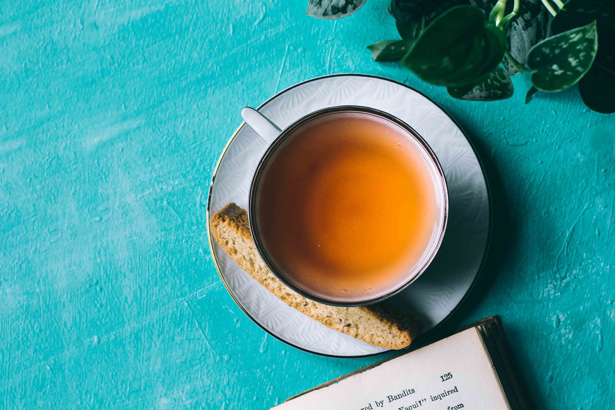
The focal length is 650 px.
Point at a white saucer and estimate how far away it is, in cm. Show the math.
Pixel: (458, 229)
Opposite edges: (209, 241), (485, 182)
Size in pixels = √((485 − 209)² + (241 − 182)²) = 282 px
True size ≈ 15.8 cm
Distance = focal length × true size ÷ size in pixels = 650 × 15.8 ÷ 282 = 36.4 cm
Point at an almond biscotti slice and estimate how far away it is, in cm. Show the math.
Pixel: (330, 316)
Opposite edges: (210, 224), (406, 346)
Size in pixels = √((406 − 210)² + (346 − 224)²) = 231 px
True size ≈ 13.1 cm
Distance = focal length × true size ÷ size in pixels = 650 × 13.1 ÷ 231 = 36.9 cm
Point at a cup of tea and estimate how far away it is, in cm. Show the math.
Pixel: (347, 203)
Opposite edges: (243, 109), (421, 273)
Size in pixels = √((421 − 243)² + (273 − 109)²) = 242 px
True size ≈ 12.6 cm
Distance = focal length × true size ÷ size in pixels = 650 × 12.6 ÷ 242 = 33.8 cm
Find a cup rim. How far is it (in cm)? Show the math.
Pixel: (271, 151)
Opposite edges: (259, 254), (432, 149)
Size in pixels = √((432 − 259)² + (254 − 149)²) = 202 px
True size ≈ 10.0 cm
Distance = focal length × true size ÷ size in pixels = 650 × 10.0 ÷ 202 = 32.2 cm
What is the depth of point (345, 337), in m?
0.37
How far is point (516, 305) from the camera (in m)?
0.38
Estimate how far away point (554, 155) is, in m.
0.38
